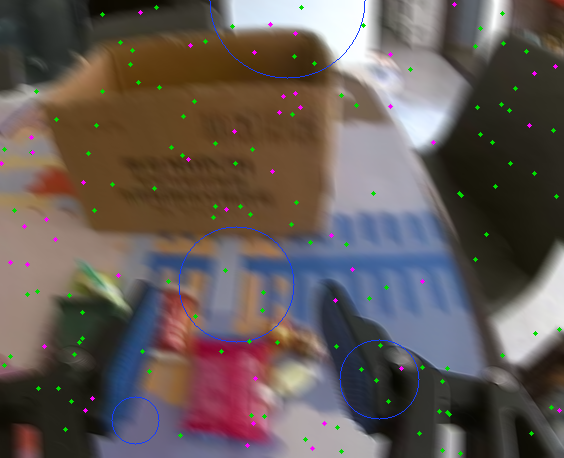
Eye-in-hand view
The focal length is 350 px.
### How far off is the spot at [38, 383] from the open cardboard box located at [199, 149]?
Roughly 209 mm.

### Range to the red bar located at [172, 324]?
That's 244 mm.

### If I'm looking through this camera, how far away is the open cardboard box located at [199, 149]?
It's roughly 250 mm from the lens.

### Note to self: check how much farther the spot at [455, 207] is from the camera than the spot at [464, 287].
It's 408 mm deeper.

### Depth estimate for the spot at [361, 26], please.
The depth is 1244 mm.

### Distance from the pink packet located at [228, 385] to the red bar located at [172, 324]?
They're about 63 mm apart.

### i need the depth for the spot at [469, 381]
Approximately 77 mm.

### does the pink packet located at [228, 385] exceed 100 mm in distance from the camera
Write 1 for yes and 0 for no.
1

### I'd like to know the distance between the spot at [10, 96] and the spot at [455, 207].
That's roughly 1072 mm.

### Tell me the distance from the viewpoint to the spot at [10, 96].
636 mm or so.

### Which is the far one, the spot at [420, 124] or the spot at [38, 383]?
The spot at [420, 124], by depth.

